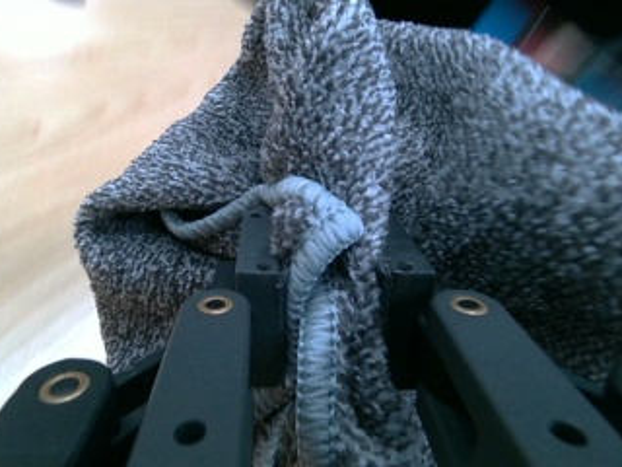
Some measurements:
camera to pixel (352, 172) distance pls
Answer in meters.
roughly 0.089 m
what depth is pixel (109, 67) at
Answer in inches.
roughly 12.3 in
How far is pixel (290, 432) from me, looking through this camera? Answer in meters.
roughly 0.083 m
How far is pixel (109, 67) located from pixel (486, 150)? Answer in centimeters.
roughly 31.1 cm
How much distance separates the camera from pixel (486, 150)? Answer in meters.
roughly 0.097 m
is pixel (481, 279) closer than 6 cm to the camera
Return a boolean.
false
